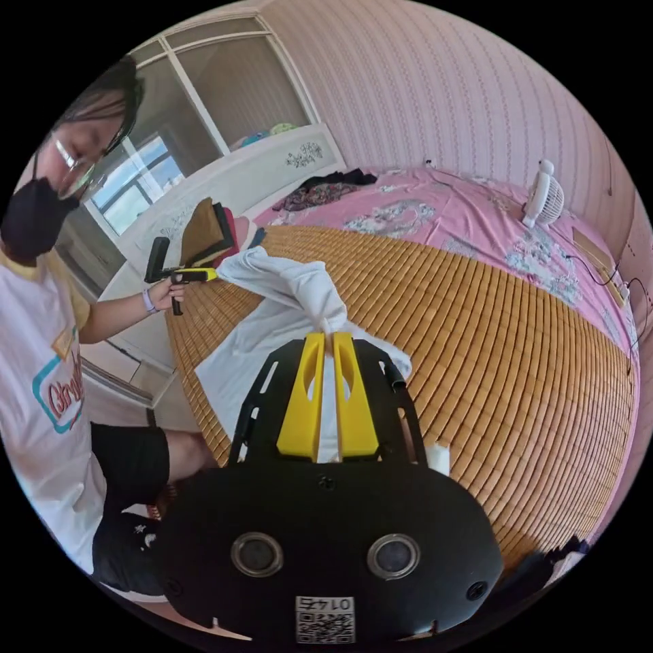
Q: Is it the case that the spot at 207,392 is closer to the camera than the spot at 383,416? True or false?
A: False.
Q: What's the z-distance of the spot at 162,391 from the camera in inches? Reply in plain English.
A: I'd say 53.6 in.
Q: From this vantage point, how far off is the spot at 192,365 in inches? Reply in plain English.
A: It's 20.5 in away.
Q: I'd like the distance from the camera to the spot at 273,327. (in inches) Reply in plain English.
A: Estimated at 18.7 in.
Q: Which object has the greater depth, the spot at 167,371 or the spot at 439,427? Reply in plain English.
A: My answer is the spot at 167,371.
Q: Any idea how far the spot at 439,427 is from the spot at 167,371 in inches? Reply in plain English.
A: I'd say 75.0 in.
